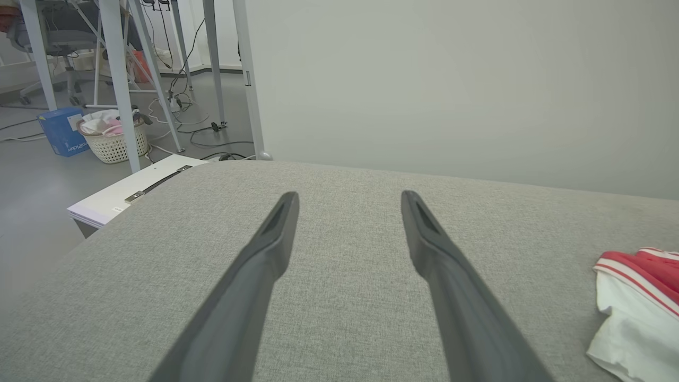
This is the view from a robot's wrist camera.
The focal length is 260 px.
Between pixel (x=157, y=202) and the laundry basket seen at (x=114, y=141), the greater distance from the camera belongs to the laundry basket seen at (x=114, y=141).
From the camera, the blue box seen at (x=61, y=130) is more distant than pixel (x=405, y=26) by 61.3 cm.
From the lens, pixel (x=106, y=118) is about 113.8 cm away.
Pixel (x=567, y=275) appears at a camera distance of 23.7 cm.
